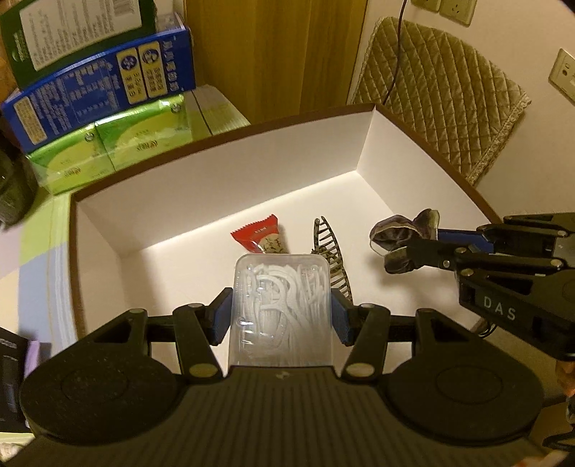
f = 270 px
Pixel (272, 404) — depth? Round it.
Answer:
5 centimetres
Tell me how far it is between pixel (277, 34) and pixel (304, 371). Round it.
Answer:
67 centimetres
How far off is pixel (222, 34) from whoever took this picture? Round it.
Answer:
44 centimetres
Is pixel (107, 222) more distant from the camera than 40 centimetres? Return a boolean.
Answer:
False
